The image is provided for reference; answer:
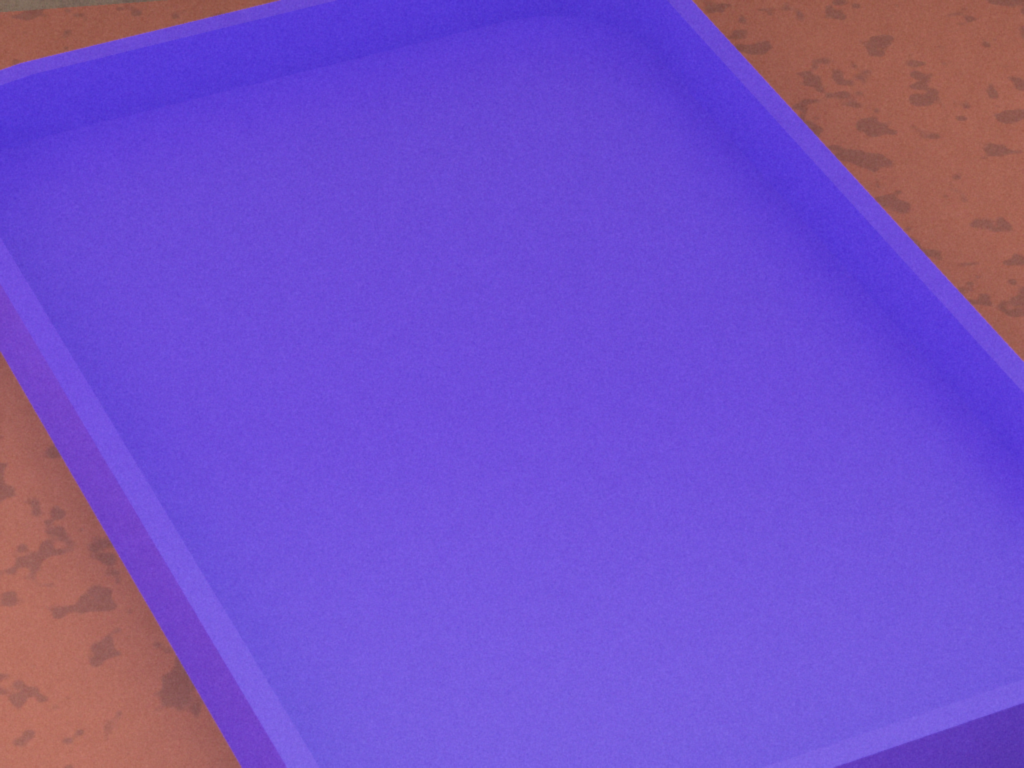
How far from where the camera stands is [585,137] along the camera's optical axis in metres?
0.666

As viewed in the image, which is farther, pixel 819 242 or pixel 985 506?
pixel 819 242

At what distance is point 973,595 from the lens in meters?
0.572

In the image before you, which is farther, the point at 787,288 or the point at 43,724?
the point at 787,288

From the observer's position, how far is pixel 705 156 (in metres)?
0.662

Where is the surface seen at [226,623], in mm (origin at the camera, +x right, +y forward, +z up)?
(-43, 543, -36)

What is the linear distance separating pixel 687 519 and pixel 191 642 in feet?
0.282

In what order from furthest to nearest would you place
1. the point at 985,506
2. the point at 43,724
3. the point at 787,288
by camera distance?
the point at 787,288
the point at 985,506
the point at 43,724

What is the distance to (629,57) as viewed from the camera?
0.686m

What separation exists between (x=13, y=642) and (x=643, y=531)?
102mm

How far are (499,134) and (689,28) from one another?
1.61 inches

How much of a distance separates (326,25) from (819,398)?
13.0 centimetres

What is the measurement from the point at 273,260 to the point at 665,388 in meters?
0.076

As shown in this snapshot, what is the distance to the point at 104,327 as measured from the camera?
2.033ft

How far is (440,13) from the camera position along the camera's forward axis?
687 mm

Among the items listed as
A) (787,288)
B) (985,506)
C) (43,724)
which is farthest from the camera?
(787,288)

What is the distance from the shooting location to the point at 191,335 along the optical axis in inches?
24.35

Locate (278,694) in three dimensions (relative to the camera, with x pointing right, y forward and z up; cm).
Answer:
(-3.6, 55.1, -4.7)

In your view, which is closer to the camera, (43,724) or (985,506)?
(43,724)

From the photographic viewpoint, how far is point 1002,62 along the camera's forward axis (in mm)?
693

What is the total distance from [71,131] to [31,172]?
0.047 feet

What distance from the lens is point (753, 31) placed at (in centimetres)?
69.9

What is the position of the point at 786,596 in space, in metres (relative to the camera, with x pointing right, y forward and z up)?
(0.043, 0.571, -0.034)
